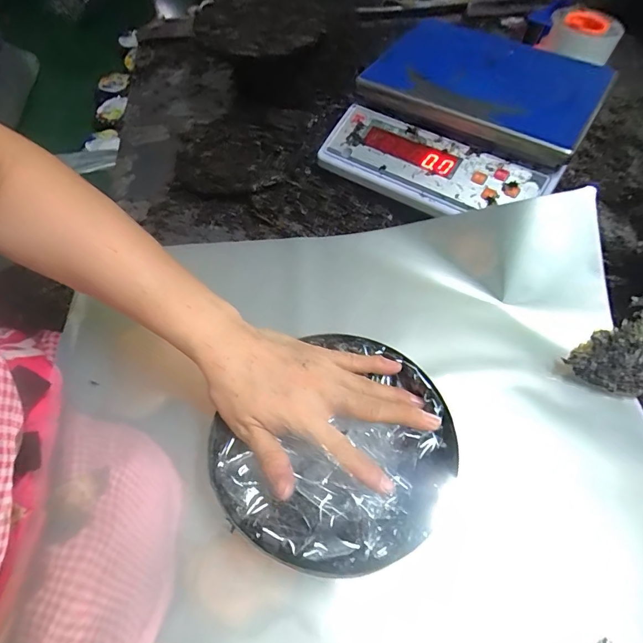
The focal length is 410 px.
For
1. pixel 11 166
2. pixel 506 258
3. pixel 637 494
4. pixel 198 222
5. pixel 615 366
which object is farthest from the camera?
pixel 198 222

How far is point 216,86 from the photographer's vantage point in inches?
28.23

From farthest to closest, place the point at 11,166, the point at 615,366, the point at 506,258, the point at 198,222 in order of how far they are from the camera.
the point at 198,222, the point at 506,258, the point at 615,366, the point at 11,166

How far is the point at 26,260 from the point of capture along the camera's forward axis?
0.313 m

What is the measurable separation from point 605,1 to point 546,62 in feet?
0.791

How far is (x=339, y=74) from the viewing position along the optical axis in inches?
25.76

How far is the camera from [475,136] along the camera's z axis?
18.86 inches

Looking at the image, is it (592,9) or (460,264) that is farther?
(592,9)

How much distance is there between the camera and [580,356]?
397mm

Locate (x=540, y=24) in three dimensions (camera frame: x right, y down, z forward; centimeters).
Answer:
(31.8, -43.2, 60.1)

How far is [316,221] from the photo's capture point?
0.538 metres

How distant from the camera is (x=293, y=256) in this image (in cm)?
50.2

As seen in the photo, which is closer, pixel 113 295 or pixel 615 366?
pixel 113 295

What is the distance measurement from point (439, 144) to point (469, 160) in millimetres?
46

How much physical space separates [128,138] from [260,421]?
0.554m

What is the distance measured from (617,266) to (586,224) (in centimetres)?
9.2

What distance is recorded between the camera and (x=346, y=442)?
0.311 m

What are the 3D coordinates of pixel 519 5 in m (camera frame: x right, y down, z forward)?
(0.329, -0.524, 0.686)

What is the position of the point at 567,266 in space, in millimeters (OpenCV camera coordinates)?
(247, -55, 415)

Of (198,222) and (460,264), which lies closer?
(460,264)

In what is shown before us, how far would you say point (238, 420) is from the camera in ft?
1.015

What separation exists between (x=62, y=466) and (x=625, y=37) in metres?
0.885

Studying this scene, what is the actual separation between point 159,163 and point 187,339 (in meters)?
0.409
